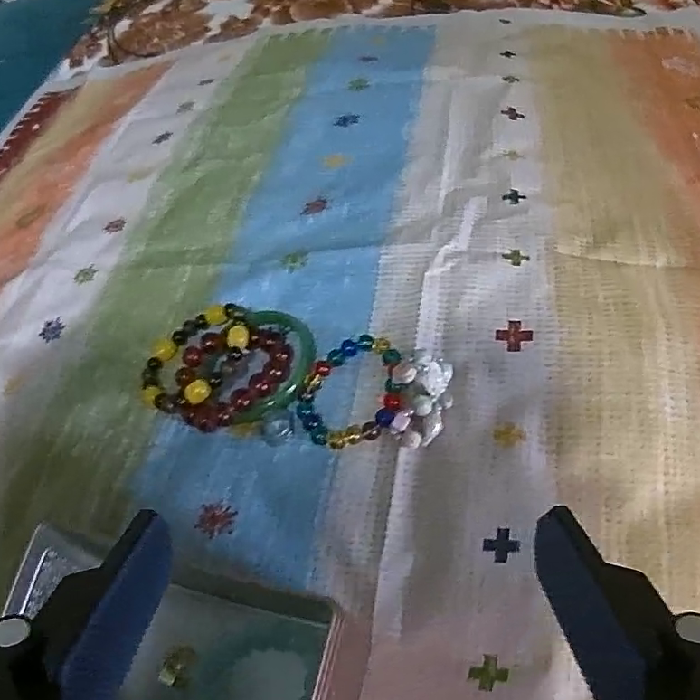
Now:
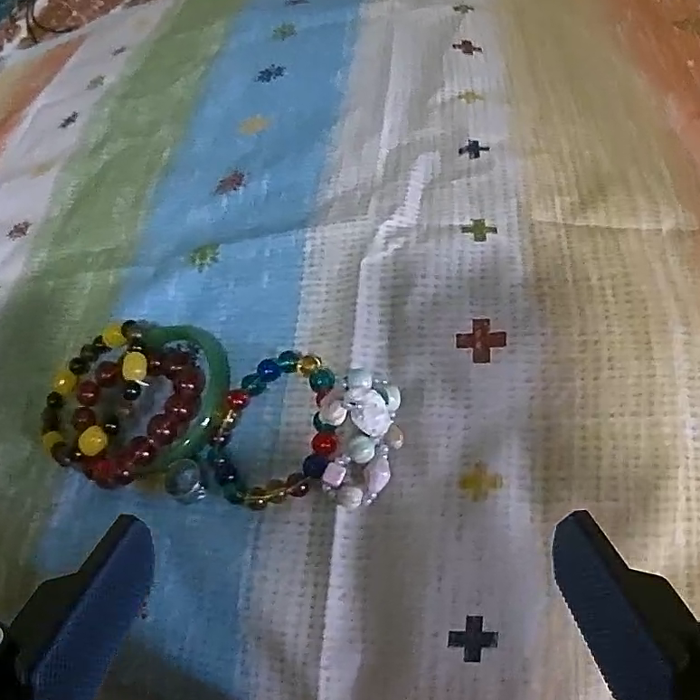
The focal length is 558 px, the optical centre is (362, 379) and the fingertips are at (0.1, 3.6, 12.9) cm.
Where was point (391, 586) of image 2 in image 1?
[438, 507]
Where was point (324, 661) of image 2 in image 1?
[383, 563]
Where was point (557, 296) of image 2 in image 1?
[572, 307]
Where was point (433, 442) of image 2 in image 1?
[475, 405]
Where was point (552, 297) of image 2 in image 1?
[568, 308]
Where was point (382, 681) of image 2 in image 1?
[428, 578]
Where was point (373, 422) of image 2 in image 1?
[434, 383]
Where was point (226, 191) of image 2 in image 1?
[312, 212]
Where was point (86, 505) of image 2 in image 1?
[181, 446]
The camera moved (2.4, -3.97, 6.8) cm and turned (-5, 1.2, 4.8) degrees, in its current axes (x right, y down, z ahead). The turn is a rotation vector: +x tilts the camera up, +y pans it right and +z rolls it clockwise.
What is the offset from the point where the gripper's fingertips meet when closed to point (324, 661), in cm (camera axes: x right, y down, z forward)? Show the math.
In image 1: (383, 563)
Lens distortion: too large to triangulate
Depth by eye ≈ 18.0 cm
Right of the camera ≈ -1.3 cm
Down from the camera ≈ 10.1 cm
Offset = (right, down, depth) - fingertips = (-1.3, 10.1, 18.0) - (0.1, 3.6, 12.9) = (-1.4, 6.5, 5.1) cm
Between the fingers? no
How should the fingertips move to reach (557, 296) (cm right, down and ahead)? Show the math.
In image 1: (572, 307)
Lens distortion: small
Without the rotation = (572, 307) rotated by (5, -1.2, -4.8) degrees = (553, 240)
Shift in y = 240 - 296 = -56 px
Pixels from centre = 240 - 379 = -139 px
Depth = (focal length · move down - pixels from centre · move ahead) / shift = (558 · (-3.97) - (-139) · 6.8) / (-56) = (-2215.26 - (-945.2)) / (-56) = -1270.06 / (-56) = 22.7 cm
Right of the camera ≈ 8.4 cm
Down from the camera ≈ -3.6 cm
Offset = (right, down, depth) - fingertips = (8.4, -3.6, 22.7) - (0.1, 3.6, 12.9) = (8.3, -7.2, 9.8) cm
Between the fingers? no
